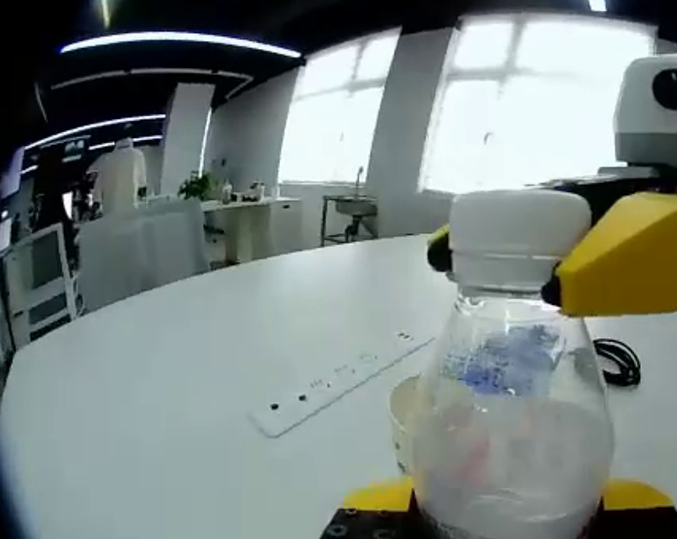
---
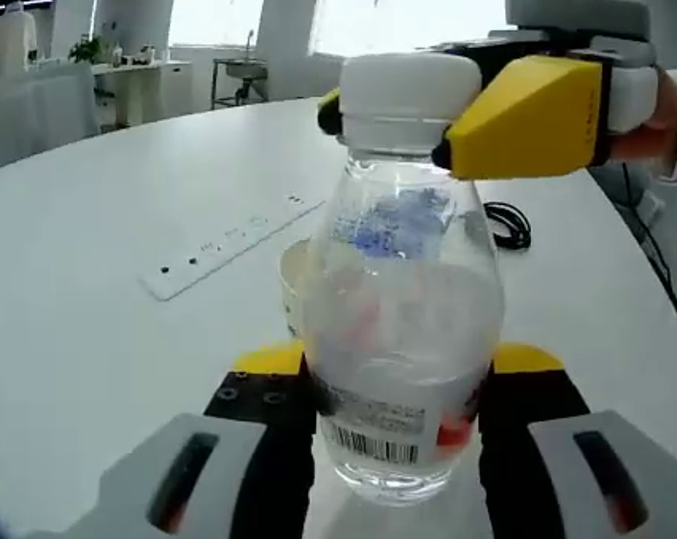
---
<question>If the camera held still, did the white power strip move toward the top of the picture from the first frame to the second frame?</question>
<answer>yes</answer>
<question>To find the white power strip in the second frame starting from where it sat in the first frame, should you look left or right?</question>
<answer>left</answer>
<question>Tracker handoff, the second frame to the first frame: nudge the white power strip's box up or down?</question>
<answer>down</answer>
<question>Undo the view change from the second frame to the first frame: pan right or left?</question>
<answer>right</answer>
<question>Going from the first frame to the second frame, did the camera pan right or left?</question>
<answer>right</answer>
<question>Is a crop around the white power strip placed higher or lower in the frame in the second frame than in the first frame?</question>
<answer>higher</answer>
